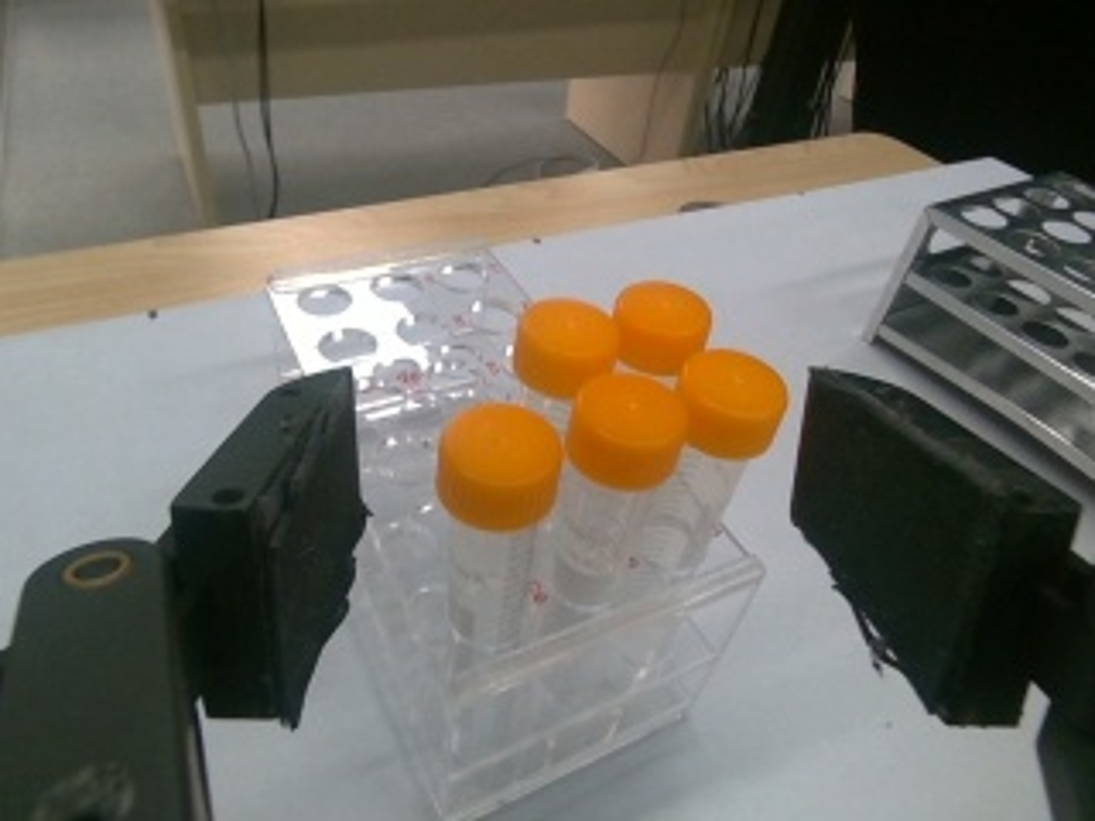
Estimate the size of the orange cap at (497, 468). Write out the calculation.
Actual span ≈ 2.1 cm
Edges: (497, 405), (497, 528)
Span in the image = 528 − 405 = 123 px
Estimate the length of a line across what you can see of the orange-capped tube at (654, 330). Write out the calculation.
Actual span ≈ 1.8 cm
Edges: (621, 330), (710, 330)
Span in the image = 710 − 621 = 89 px
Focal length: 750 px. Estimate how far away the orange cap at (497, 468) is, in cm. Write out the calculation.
Depth = focal length × actual span ÷ span in the image = 750 × 2.1 ÷ 123 = 12.8 cm
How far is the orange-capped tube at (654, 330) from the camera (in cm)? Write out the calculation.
Depth = focal length × actual span ÷ span in the image = 750 × 1.8 ÷ 89 = 15.2 cm
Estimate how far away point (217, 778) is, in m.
0.194
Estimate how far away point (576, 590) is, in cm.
15.9
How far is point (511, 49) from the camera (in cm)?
151.9
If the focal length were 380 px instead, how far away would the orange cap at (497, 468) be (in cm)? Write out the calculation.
Depth = focal length × actual span ÷ span in the image = 380 × 2.1 ÷ 123 = 6.5 cm
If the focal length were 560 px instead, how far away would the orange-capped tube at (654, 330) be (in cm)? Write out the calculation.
Depth = focal length × actual span ÷ span in the image = 560 × 1.8 ÷ 89 = 11.3 cm
